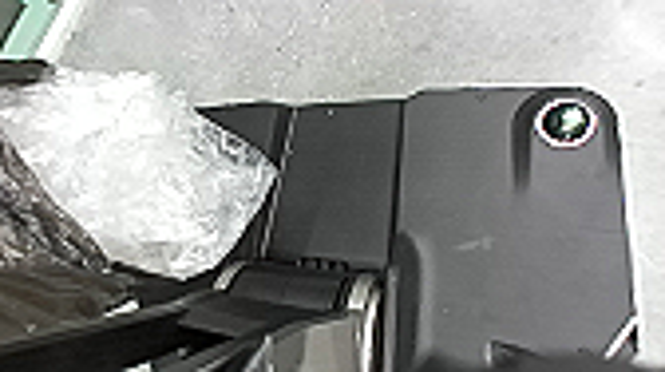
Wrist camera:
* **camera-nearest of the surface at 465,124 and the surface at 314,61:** the surface at 465,124
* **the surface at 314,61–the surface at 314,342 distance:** 68 cm
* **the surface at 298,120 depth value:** 51 cm
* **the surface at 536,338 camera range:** 34 cm
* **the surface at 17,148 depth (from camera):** 27 cm
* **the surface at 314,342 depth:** 27 cm
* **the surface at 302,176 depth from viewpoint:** 48 cm
